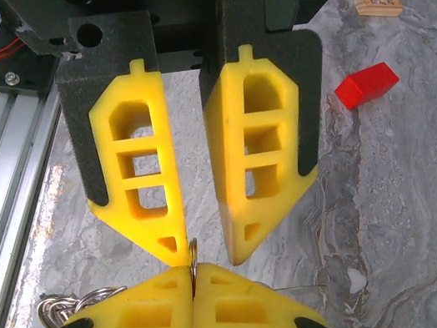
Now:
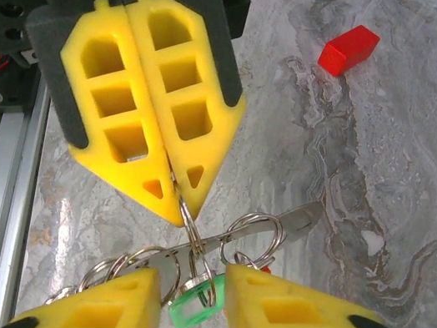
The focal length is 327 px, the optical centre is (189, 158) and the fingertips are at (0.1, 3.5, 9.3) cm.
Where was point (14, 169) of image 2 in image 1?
[23, 154]
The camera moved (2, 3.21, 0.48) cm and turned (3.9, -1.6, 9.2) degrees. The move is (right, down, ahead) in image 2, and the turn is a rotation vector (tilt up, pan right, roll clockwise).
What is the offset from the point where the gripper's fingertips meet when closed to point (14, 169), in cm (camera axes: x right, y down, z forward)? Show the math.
In image 1: (23, 154)
Lens distortion: small
With the camera's turn undone = (23, 154) rotated by (-3.9, 1.6, -9.2) degrees = (37, 202)
Disparity in y = 202 - 169 = 33 px
Pixels from centre = 202 - 158 = 44 px
Depth = (focal length * move down - pixels from centre * move ahead) / disparity = (327 * 3.21 - 44 * 0.48) / 33 = (1049.67 - 21.12) / 33 = 1028.55 / 33 = 31.2 cm
Right of the camera ~ -16.9 cm
Down from the camera ~ 1.0 cm
From the fingertips = (right, down, depth) - fingertips = (-16.9, 1.0, 31.2) - (0.1, 3.5, 9.3) = (-17.0, -2.5, 21.9) cm
Between the fingers? no
